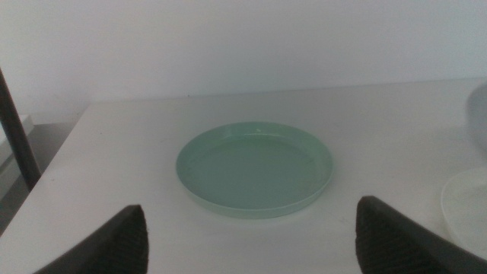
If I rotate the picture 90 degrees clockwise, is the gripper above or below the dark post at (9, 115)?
Below.
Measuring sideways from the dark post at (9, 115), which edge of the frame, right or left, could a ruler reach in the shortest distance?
Left.
